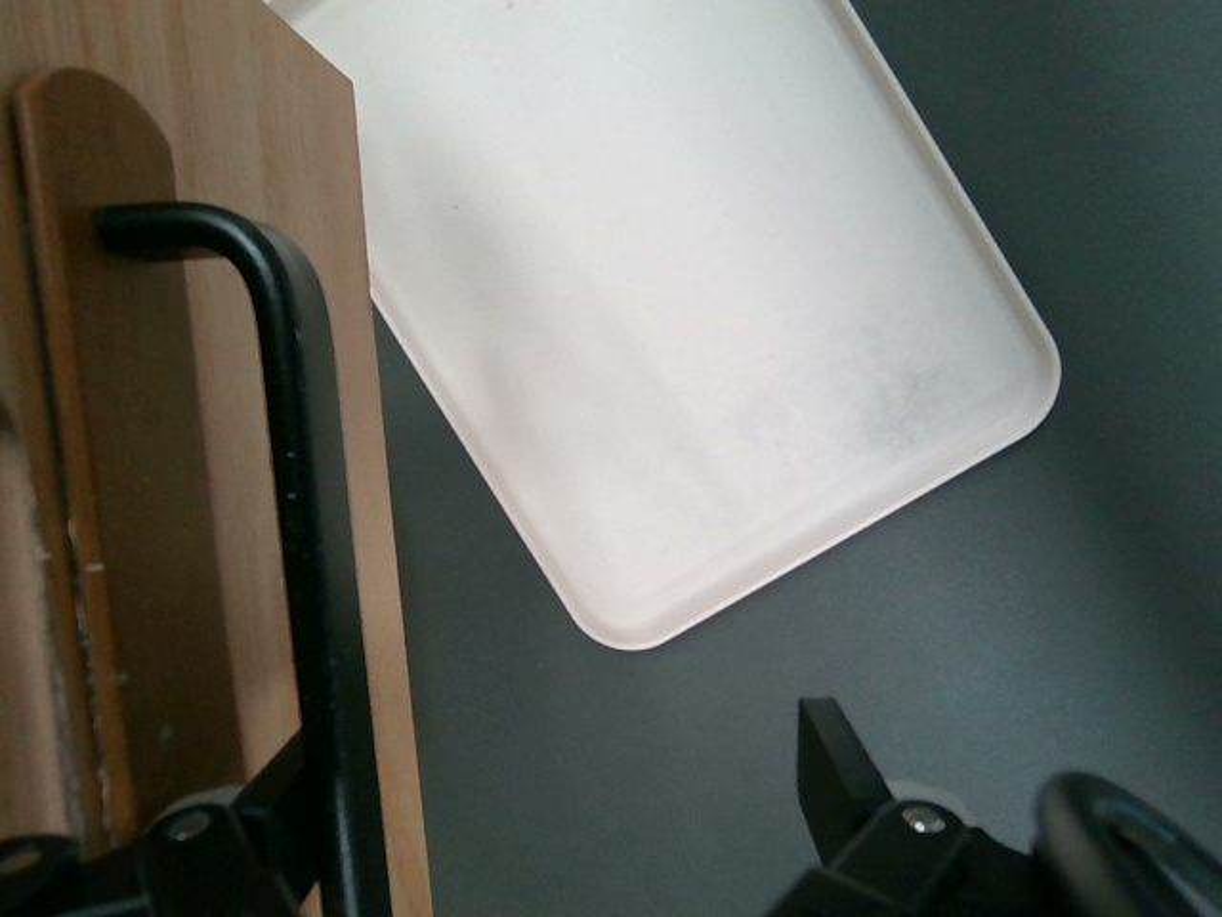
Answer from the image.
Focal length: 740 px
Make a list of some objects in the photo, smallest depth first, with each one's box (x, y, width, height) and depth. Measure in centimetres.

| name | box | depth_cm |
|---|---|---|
| wooden box with handle | [0, 0, 432, 915] | 12.3 |
| white plastic tray | [283, 0, 777, 650] | 36.3 |

